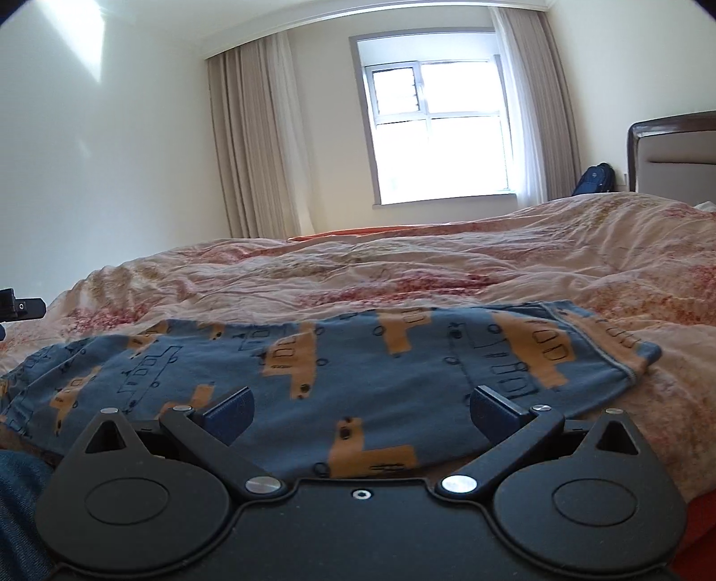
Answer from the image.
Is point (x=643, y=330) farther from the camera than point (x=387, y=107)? No.
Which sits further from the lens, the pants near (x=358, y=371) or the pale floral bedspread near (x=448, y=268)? Looks like the pale floral bedspread.
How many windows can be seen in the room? There is one window.
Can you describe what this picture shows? A black two-fingered gripper faces a blue fabric item with orange patches spread on a rumpled floral bed, in a bright room with a curtained window.
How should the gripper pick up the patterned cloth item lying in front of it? Pinch an edge and lift gently.
